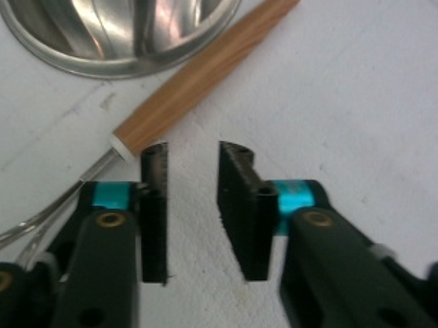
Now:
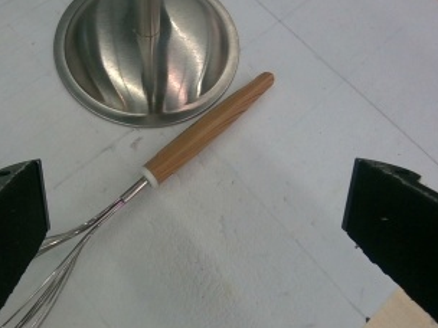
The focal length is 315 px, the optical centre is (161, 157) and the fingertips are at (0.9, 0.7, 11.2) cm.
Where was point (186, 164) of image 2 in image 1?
[176, 125]
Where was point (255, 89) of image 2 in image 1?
[275, 8]
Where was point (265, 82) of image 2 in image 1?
out of view
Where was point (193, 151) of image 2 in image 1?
[183, 107]
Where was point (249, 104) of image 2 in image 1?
[266, 31]
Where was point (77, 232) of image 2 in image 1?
[32, 227]
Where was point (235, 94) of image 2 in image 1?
[245, 16]
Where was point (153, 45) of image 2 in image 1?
out of view
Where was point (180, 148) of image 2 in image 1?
[162, 104]
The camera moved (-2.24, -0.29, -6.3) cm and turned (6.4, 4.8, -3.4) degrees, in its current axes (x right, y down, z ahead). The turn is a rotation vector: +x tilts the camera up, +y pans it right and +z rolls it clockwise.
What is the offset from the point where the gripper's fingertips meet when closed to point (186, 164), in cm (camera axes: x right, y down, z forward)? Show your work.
Same point in image 1: (176, 125)
Lens distortion: small
Corrected for the turn = (176, 125) rotated by (-6.4, -4.8, 3.4) degrees = (150, 160)
Parallax in x = 150 - 186 = -36 px
Pixels from centre = 150 - 161 = -11 px
Depth = (focal length * move right - pixels from centre * move ahead) / parallax = (315 * (-2.24) - (-11) * (-6.3)) / (-36) = (-705.6 - 69.3) / (-36) = -774.9 / (-36) = 21.5 cm
Right of the camera = (x - centre x) * depth / focal length = (186 - 161) * 21.5 / 315 = 1.7 cm
Down from the camera = (y - centre y) * depth / focal length = (164 - 157) * 21.5 / 315 = 0.5 cm
From the fingertips = (right, down, depth) - fingertips = (1.7, 0.5, 21.5) - (0.9, 0.7, 11.2) = (0.8, -0.2, 10.3) cm
Between the fingers? no
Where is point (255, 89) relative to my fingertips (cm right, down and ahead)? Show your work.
Same point in image 1: (275, 8)
Lens distortion: small
Corrected for the turn = (275, 8) rotated by (-6.4, -4.8, 3.4) degrees = (249, 58)
Parallax in y = 58 - 89 = -31 px
Pixels from centre = 58 - 157 = -99 px
Depth = (focal length * move down - pixels from centre * move ahead) / parallax = (315 * (-0.29) - (-99) * (-6.3)) / (-31) = (-91.35 - 623.7) / (-31) = -715.05 / (-31) = 23.1 cm
Right of the camera = (x - centre x) * depth / focal length = (255 - 161) * 23.1 / 315 = 6.9 cm
Down from the camera = (y - centre y) * depth / focal length = (89 - 157) * 23.1 / 315 = -5.0 cm
From the fingertips = (right, down, depth) - fingertips = (6.9, -5.0, 23.1) - (0.9, 0.7, 11.2) = (6.0, -5.7, 11.9) cm
Between the fingers? no
